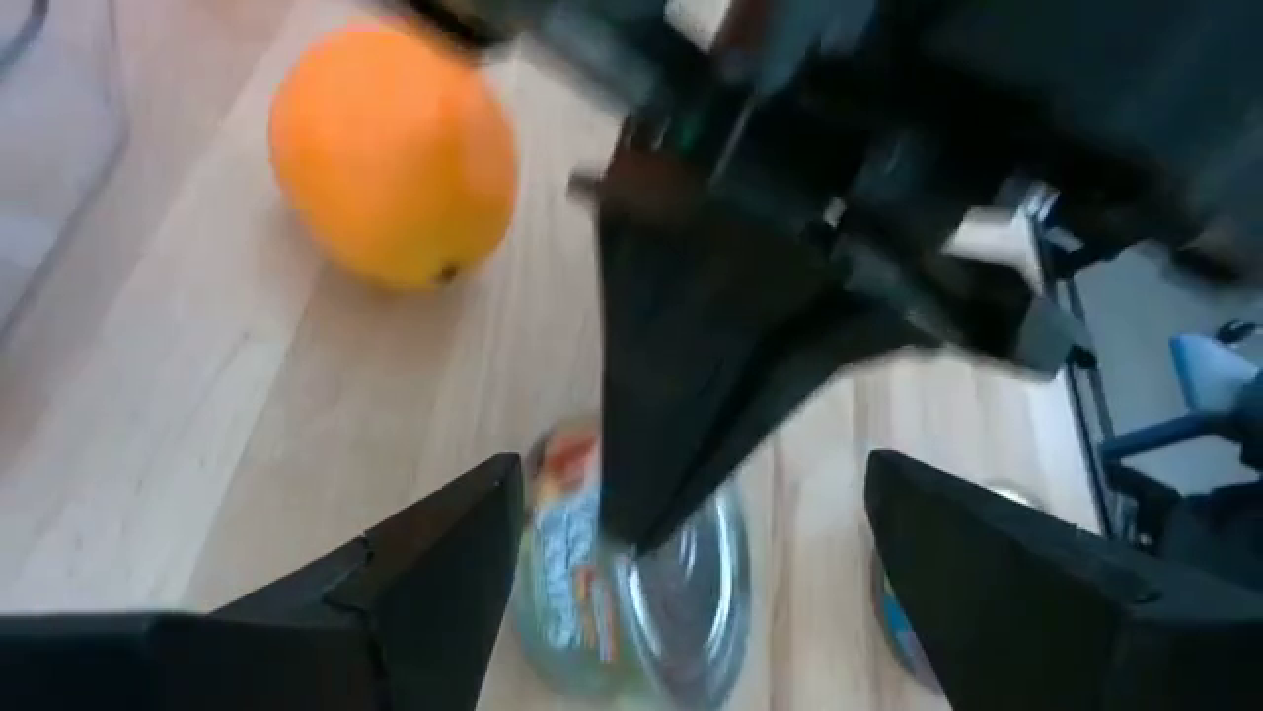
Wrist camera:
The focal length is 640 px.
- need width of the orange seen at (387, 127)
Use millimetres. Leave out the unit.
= 64
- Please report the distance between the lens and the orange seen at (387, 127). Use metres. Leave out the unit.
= 0.169
